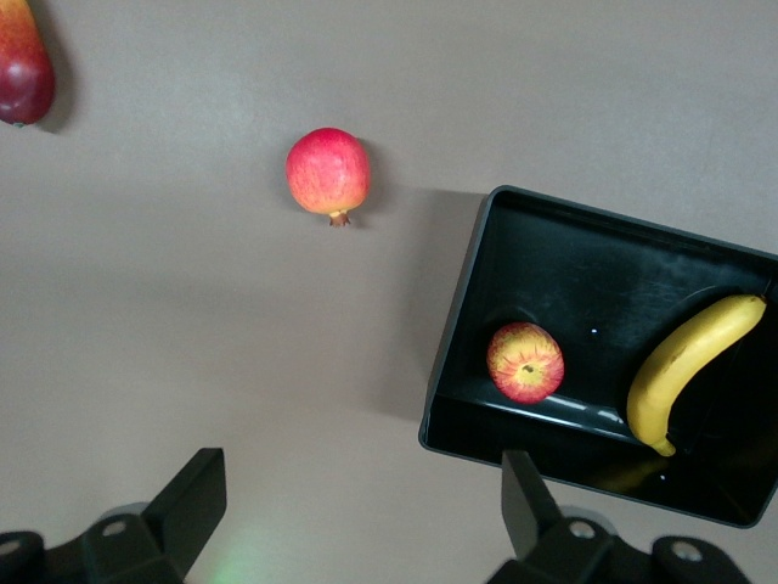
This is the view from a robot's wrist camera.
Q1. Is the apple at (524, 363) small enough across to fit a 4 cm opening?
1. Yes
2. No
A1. 2. No

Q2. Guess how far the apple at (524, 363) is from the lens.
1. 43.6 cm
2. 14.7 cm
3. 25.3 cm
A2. 1. 43.6 cm

